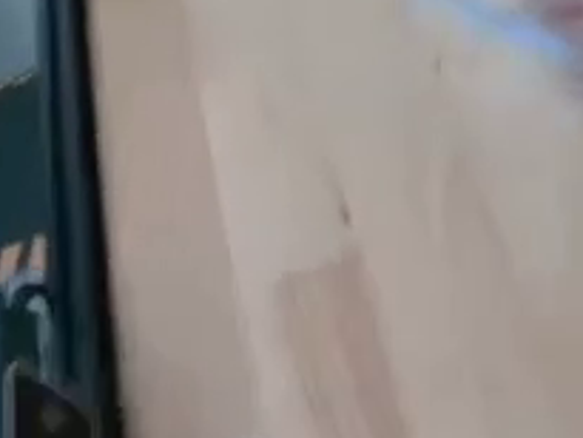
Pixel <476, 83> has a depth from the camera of 35.1 cm.
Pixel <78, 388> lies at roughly 33.0 cm from the camera.
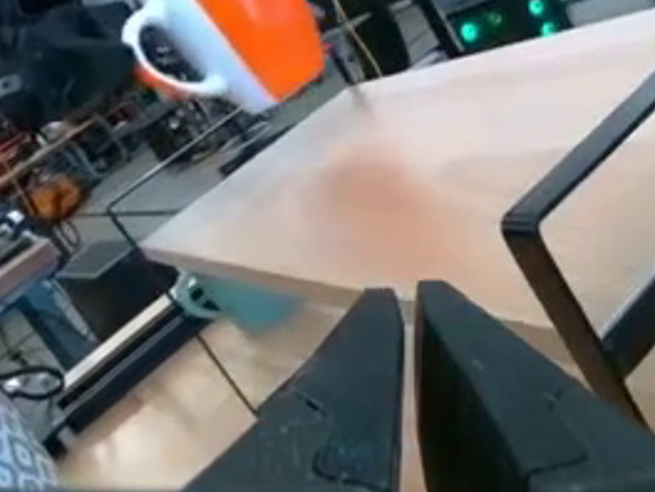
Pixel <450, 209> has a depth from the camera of 27.9 cm.
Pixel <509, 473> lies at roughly 6.8 cm from the camera.
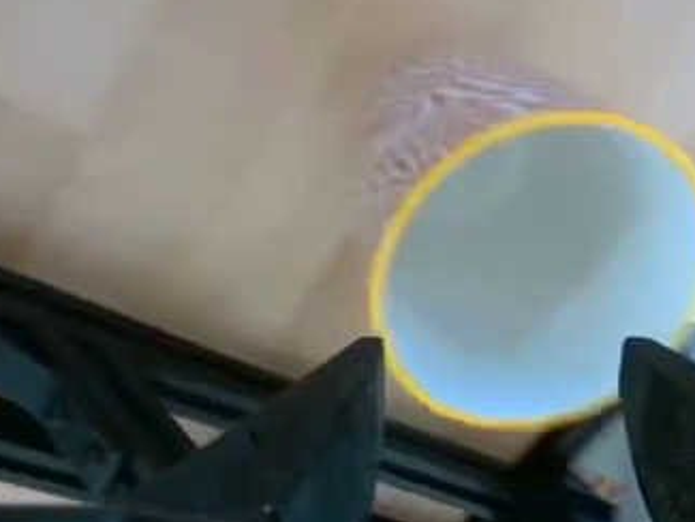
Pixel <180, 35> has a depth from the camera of 22.1 cm.
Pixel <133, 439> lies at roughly 22.4 cm from the camera.
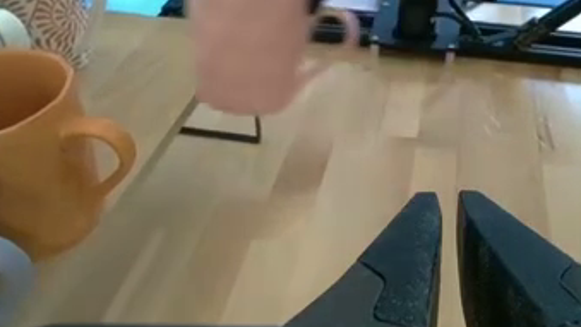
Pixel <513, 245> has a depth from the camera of 7.7 cm.
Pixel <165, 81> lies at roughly 48.9 cm from the camera.
